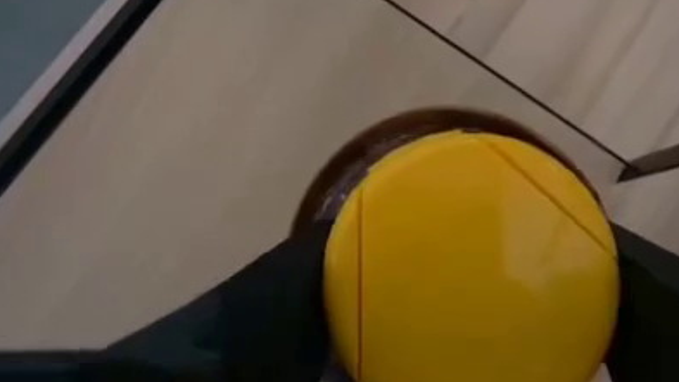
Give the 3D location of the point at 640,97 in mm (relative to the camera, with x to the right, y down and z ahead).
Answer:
(148, -46, 257)

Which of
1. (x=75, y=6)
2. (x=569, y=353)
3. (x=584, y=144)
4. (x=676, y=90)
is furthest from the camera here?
(x=75, y=6)

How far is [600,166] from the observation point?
0.698 ft

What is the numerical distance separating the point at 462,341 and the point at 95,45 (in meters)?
0.24

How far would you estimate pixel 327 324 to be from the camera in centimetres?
9.6

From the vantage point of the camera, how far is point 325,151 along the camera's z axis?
226 millimetres

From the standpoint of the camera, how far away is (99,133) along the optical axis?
0.770ft

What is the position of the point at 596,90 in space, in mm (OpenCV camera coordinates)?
(127, -49, 260)

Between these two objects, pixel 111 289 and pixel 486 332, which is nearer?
pixel 486 332

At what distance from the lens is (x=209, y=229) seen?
0.748 feet

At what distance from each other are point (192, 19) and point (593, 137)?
0.19 m

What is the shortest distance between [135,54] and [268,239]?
9.3cm

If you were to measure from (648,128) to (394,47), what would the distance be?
135mm

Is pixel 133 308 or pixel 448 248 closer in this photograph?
pixel 448 248

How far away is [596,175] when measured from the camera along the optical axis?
213mm

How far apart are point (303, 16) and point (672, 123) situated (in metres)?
0.18

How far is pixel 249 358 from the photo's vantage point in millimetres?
66

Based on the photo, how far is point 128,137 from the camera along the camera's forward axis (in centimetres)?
23.3

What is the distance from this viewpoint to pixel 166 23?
236 millimetres

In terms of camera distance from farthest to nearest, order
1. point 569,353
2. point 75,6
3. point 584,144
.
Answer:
point 75,6 > point 584,144 > point 569,353

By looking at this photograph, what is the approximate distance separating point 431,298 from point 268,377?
0.083 ft

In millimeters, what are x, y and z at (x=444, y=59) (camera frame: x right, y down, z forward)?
(43, -54, 223)

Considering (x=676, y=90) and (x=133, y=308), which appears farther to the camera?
(x=676, y=90)
